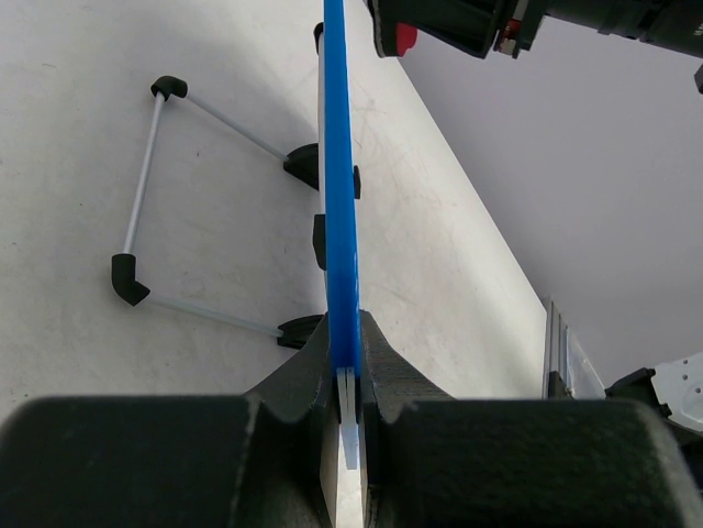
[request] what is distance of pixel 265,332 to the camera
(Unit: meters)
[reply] about 0.271 meters
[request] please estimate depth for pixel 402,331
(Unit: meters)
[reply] about 0.393 meters
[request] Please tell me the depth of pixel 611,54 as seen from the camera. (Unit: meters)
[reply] about 0.615 meters
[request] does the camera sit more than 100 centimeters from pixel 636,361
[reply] no
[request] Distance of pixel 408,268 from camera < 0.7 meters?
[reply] yes
